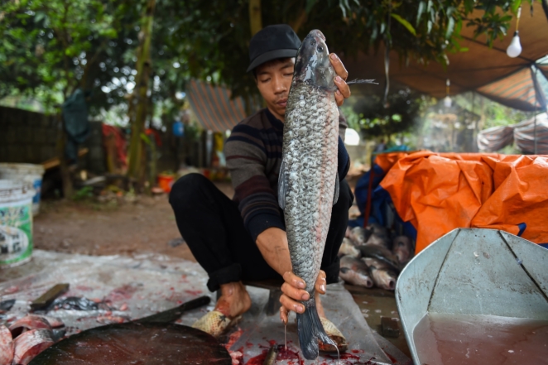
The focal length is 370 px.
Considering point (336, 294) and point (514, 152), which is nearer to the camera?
point (336, 294)

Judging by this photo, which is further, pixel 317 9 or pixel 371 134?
pixel 371 134

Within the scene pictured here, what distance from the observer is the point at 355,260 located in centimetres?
307

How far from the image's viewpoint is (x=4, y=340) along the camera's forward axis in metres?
1.81

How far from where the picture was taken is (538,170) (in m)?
2.25

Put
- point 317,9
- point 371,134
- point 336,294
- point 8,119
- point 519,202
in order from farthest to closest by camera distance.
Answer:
1. point 371,134
2. point 8,119
3. point 317,9
4. point 336,294
5. point 519,202

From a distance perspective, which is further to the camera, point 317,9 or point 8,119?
point 8,119

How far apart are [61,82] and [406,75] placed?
30.1 ft

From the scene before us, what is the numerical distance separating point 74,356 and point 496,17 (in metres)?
3.95

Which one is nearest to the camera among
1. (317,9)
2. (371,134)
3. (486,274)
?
(486,274)

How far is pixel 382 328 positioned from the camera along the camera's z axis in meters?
2.16

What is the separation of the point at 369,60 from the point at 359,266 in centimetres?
388

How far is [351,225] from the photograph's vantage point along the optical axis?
4191mm

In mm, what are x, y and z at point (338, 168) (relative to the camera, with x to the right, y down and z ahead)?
(320, -69, 1831)

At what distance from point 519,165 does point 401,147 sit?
161 centimetres

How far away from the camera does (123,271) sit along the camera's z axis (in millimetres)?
3319

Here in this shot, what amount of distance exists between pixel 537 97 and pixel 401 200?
98.4 inches

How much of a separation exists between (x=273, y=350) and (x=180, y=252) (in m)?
2.76

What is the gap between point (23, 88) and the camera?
9.42m

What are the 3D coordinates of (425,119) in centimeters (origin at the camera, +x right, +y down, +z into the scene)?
(332, -137, 812)

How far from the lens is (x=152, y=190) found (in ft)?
30.6

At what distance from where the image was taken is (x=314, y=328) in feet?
4.89

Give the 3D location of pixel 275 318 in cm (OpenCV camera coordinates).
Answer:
(1, 87, 237)
